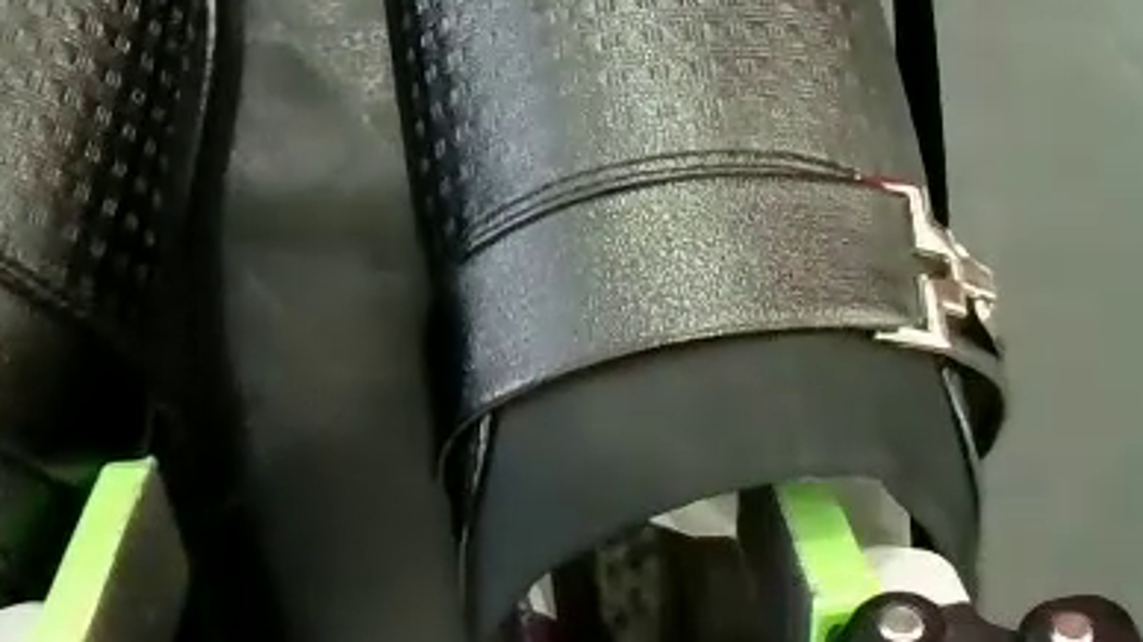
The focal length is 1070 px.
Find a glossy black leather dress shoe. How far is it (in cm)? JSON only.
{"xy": [658, 122], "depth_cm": 13.0}
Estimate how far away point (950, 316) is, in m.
0.122
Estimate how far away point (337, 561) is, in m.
0.214
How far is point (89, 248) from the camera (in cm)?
14.9
